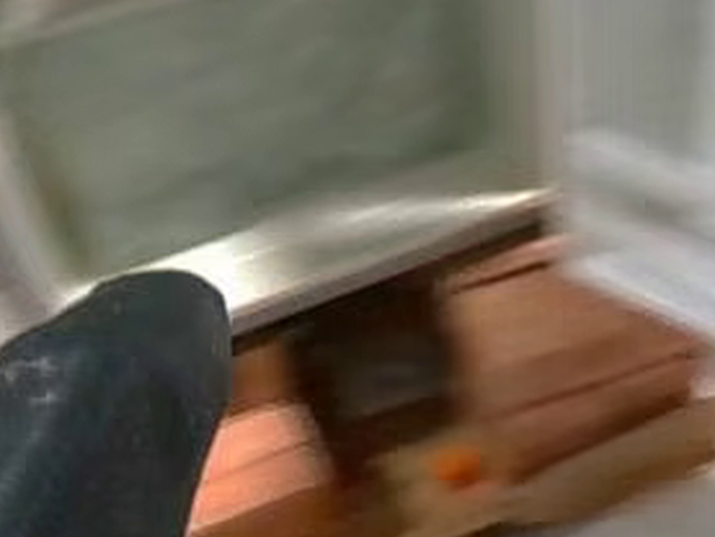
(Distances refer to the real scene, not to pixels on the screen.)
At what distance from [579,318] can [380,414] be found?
25.6 centimetres

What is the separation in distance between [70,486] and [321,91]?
0.803m

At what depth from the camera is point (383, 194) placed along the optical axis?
35.23 inches

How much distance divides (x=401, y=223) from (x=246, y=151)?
0.454ft

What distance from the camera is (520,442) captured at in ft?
2.839

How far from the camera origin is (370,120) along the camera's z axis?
88.1 centimetres

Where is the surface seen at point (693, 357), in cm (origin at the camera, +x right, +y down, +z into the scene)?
(28.8, 7.7, 87.1)

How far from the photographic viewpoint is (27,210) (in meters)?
0.758

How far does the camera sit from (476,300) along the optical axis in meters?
0.864

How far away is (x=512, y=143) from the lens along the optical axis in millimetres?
878

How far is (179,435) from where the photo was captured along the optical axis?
8.6cm

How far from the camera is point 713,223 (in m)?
0.663

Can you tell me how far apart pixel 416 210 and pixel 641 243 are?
22.9 centimetres

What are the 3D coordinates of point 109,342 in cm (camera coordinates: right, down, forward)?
(-1.8, 0.5, 8.0)

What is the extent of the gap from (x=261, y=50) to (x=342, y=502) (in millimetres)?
404

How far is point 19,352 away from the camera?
0.080 meters

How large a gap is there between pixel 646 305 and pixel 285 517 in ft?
1.099

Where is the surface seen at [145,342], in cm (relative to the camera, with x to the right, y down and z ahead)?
(-1.6, 0.6, 8.3)
